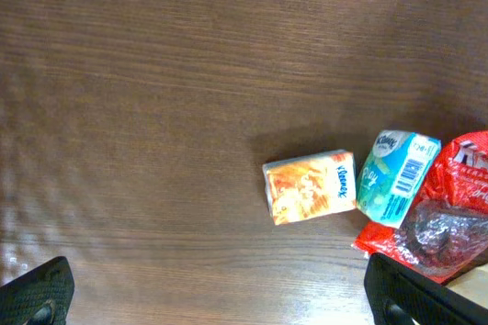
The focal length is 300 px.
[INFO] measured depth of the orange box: 25.8 centimetres
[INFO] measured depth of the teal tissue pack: 23.2 centimetres
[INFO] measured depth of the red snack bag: 25.5 centimetres
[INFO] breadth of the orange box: 5.5 centimetres
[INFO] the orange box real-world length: 7.8 centimetres
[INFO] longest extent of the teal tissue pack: 7.6 centimetres
